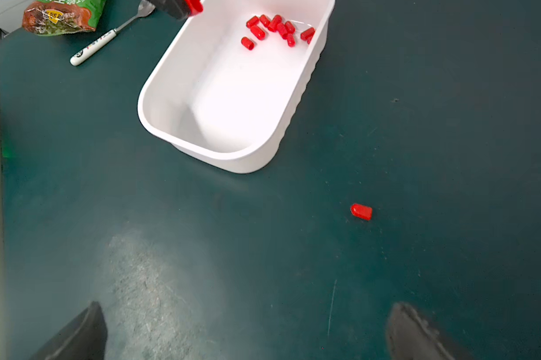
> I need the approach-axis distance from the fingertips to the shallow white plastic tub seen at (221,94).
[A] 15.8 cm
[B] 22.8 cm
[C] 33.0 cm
C
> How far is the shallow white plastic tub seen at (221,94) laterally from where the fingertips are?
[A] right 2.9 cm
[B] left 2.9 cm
B
